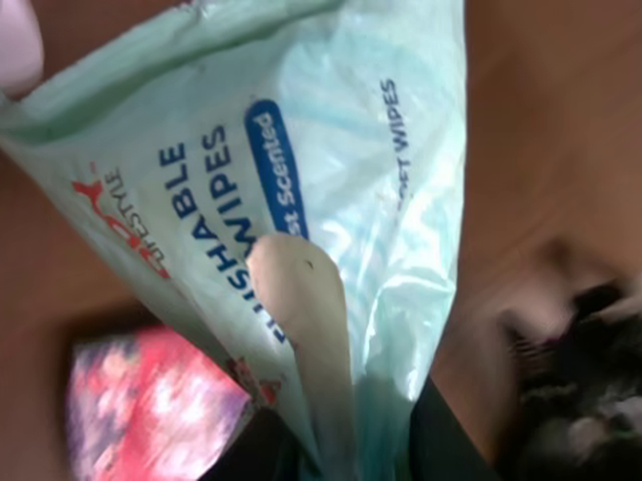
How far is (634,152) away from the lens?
1.466 ft

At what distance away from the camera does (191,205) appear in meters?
0.086

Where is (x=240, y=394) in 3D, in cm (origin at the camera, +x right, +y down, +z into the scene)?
(-6.0, 11.5, 32.8)

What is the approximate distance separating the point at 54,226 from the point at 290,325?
347 millimetres

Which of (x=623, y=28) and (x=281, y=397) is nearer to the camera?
(x=281, y=397)

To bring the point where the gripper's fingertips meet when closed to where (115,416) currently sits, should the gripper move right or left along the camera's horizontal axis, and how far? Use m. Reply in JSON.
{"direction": "left", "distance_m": 0.137}

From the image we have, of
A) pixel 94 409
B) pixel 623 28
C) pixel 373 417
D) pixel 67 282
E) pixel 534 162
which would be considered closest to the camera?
pixel 373 417

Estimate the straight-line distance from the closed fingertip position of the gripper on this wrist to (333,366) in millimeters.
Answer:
26

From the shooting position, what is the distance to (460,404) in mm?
349

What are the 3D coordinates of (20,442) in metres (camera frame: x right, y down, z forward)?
(-0.202, 0.137, 0.304)

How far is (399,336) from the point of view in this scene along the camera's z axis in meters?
0.079

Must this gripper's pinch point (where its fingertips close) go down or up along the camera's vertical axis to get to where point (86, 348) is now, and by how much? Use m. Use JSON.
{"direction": "down", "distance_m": 0.039}

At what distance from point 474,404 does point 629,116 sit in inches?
14.52

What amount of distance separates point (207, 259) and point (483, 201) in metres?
0.368

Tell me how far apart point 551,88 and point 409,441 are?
0.494 meters

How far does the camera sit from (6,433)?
301 mm

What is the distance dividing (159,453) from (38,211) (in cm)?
20.9

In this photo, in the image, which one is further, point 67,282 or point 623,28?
point 623,28

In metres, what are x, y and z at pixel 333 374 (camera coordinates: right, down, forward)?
(0.002, 0.022, 0.072)

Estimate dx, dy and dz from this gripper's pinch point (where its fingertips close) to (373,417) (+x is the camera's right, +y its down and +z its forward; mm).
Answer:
(4, -4, -23)

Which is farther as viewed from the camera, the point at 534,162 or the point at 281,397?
the point at 534,162

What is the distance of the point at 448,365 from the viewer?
1.181ft

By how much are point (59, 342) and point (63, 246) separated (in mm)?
75

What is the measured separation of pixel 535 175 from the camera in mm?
419

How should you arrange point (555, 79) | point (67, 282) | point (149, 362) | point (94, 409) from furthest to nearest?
1. point (555, 79)
2. point (67, 282)
3. point (149, 362)
4. point (94, 409)

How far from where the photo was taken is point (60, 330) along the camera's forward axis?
1.098 ft

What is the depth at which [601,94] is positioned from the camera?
464mm
